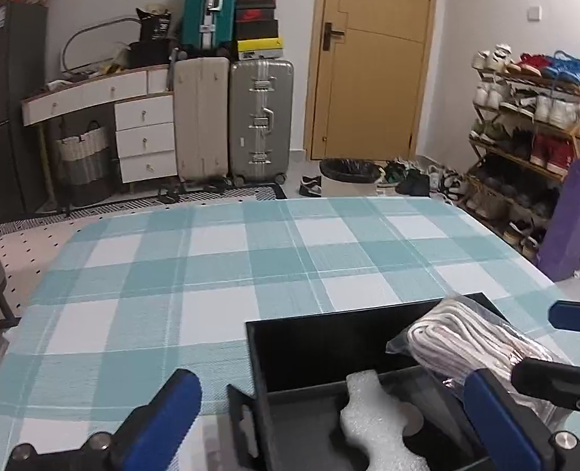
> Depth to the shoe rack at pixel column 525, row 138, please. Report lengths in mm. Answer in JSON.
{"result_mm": 1251}
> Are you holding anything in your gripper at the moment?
Your view doesn't clearly show anything held between the gripper's fingers, though a bagged white cord is right beside one of them.
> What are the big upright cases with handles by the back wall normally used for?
Packing belongings for travel
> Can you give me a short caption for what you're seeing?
A black open box sits on a checked tablecloth in a room with suitcases and shoes.
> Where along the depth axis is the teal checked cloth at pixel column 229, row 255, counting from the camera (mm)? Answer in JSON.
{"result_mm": 391}
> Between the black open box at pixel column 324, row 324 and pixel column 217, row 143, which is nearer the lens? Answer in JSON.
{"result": "black open box at pixel column 324, row 324"}
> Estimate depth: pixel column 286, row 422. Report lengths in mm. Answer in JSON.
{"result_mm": 196}
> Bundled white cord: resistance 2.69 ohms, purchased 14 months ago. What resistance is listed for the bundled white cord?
2.69 ohms
